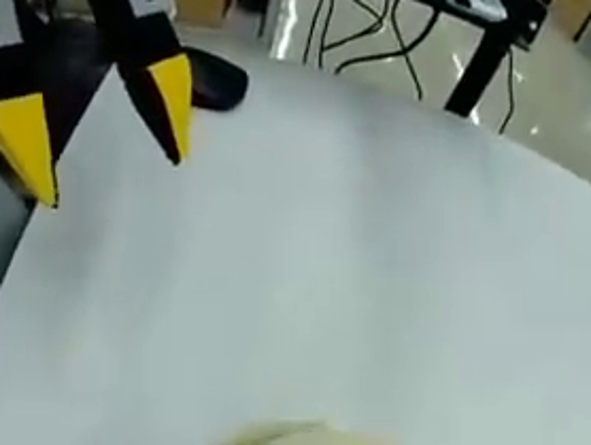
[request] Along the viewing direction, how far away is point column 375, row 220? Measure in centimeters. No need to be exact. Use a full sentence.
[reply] The z-distance from the camera to point column 375, row 220 is 36 centimeters.
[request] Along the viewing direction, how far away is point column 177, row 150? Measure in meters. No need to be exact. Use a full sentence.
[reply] Looking through the camera, point column 177, row 150 is about 0.20 meters away.
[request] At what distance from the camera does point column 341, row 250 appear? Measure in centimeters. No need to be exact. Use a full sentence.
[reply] From where the picture was taken, point column 341, row 250 is about 33 centimeters away.
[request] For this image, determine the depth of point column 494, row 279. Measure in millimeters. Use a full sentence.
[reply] Point column 494, row 279 lies at roughly 363 millimeters from the camera.
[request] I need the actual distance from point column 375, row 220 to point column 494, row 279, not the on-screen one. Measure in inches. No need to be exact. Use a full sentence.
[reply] The direct distance between point column 375, row 220 and point column 494, row 279 works out to 5 inches.
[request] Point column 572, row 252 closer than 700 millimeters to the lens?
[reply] Yes
